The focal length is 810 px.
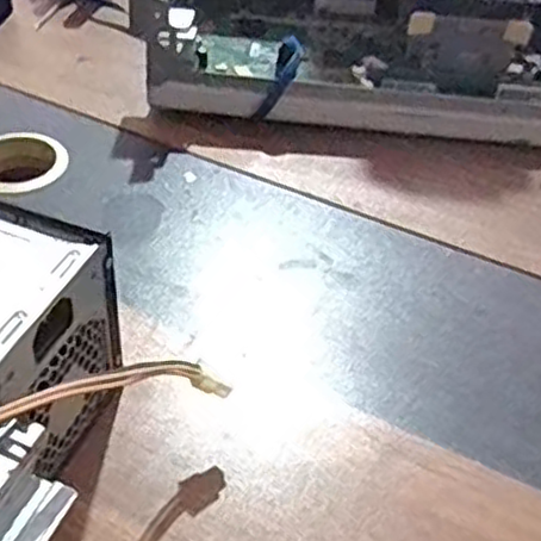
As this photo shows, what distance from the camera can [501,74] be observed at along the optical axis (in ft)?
1.958

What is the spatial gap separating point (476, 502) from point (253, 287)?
174 mm

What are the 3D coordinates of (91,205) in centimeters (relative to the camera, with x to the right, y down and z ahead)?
(-11.8, -4.3, 52.8)

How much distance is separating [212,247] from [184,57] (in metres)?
0.163

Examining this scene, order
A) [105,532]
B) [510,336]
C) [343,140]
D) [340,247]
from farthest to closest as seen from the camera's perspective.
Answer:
1. [343,140]
2. [340,247]
3. [510,336]
4. [105,532]

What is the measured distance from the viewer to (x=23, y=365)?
1.011ft

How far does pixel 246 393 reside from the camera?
0.414 meters

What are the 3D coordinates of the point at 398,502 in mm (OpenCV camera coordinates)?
(59, 107, 375)

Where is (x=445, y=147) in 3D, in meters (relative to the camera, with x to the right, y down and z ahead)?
(0.123, -0.087, 0.588)

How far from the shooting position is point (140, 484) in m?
0.370

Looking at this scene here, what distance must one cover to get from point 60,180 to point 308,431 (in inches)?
10.19

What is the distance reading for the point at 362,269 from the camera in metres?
0.496

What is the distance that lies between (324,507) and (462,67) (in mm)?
357

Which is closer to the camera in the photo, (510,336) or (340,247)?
(510,336)

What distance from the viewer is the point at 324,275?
490mm

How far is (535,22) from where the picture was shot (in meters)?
0.602

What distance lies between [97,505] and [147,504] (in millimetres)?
23

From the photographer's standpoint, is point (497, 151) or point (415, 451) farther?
point (497, 151)

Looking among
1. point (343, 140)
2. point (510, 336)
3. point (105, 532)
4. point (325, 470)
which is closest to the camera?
point (105, 532)

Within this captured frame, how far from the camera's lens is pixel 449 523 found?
0.370 metres

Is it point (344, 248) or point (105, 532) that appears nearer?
point (105, 532)

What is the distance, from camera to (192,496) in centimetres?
36.9

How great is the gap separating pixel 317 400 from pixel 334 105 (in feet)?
0.823
